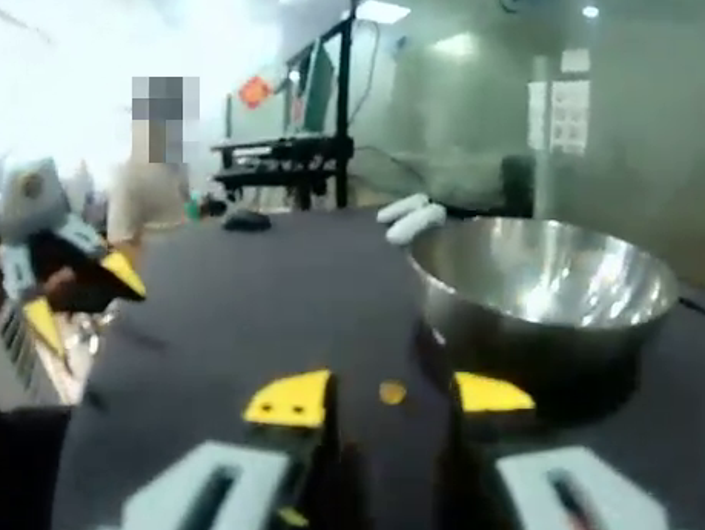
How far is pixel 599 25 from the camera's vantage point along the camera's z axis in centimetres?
31.3

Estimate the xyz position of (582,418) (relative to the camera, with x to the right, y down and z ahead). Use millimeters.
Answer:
(145, 108, 156)

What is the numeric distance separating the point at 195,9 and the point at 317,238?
12.311ft

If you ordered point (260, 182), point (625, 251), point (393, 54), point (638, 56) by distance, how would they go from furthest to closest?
point (260, 182)
point (393, 54)
point (638, 56)
point (625, 251)

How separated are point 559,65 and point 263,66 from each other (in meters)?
3.591

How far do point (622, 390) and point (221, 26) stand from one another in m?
4.053

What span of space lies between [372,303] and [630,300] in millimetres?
241

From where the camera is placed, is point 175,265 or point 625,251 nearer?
point 625,251

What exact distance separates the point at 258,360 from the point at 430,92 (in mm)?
900

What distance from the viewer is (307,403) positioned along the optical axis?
88mm

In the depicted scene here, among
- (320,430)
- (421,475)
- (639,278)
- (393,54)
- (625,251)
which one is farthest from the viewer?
(393,54)

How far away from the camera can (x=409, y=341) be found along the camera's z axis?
265mm

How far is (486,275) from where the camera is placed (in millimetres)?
266

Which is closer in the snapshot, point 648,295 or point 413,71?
point 648,295

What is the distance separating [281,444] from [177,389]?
7.04 inches

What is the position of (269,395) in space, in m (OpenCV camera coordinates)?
(-0.026, 0.040, 0.091)

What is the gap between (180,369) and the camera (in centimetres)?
21.9

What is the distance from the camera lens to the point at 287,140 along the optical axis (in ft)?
2.417

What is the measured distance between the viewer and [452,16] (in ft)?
2.180

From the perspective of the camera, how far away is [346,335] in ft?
0.903

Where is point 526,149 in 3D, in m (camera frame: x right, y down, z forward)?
(0.366, -0.240, 0.584)

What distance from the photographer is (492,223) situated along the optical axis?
28.3cm

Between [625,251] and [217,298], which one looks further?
[217,298]
